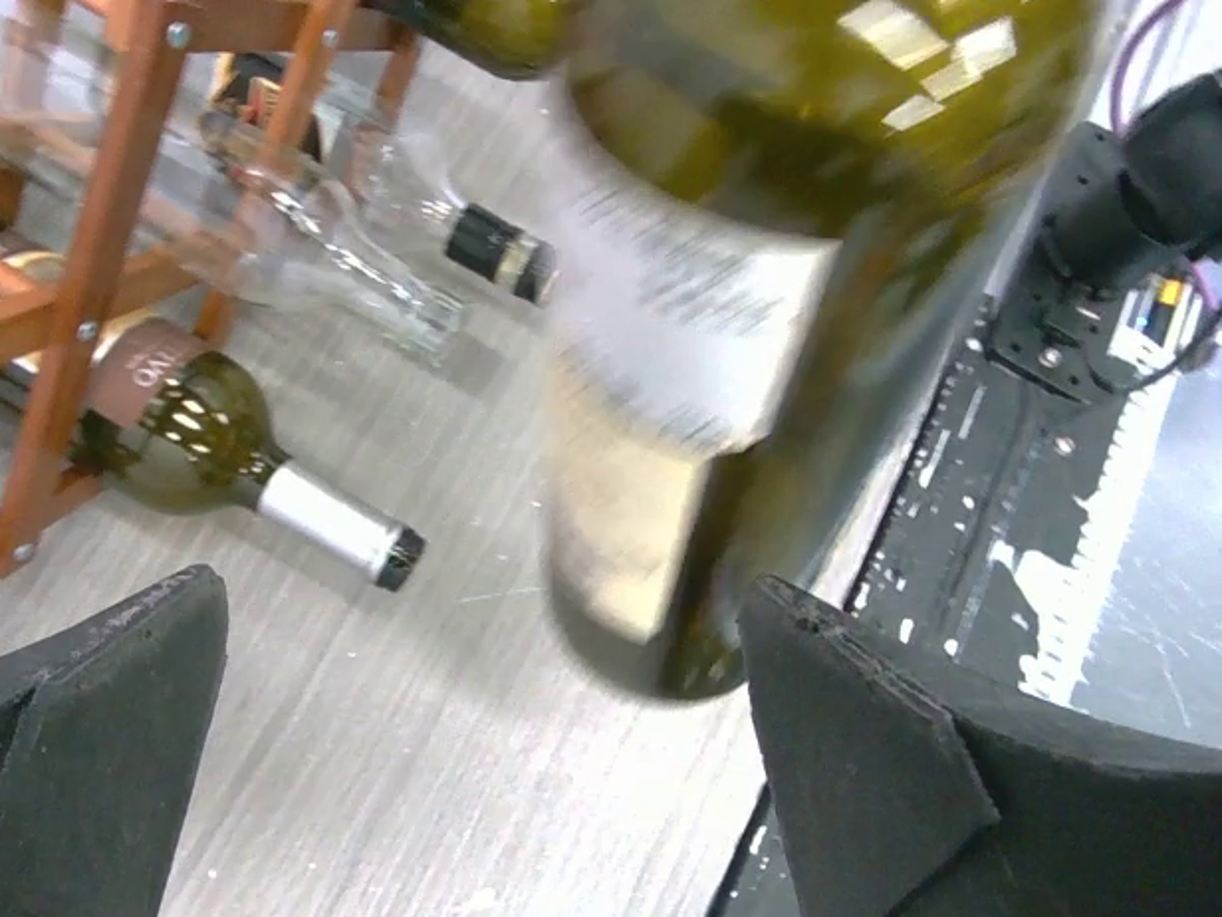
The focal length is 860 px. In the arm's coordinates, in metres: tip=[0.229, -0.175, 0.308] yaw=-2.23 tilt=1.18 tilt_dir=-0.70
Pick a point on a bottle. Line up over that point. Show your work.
Bottle: pixel (800, 139)
Where the gripper would land: (429, 696)
Gap right in the image ≈ 0.038 m
Gap up in the image ≈ 0.051 m
Image right, in the arm's axes = (cos(yaw), sin(yaw)) = (cos(-2.23), sin(-2.23)) = (-0.612, -0.790)
Image up, in the arm's axes = (-sin(yaw), cos(yaw)) = (0.790, -0.612)
Move = gap right × image right + gap up × image up = 0.038 × (-0.612, -0.790) + 0.051 × (0.790, -0.612) = (0.017, -0.061) m
Target = tip + move = (0.229, -0.175) + (0.017, -0.061) = (0.246, -0.236) m
Distance to move = √(0.017² + (-0.061)²) = 0.063 m
Lined up already (within 0.02 m)? 0.063 ≥ 0.02, so no
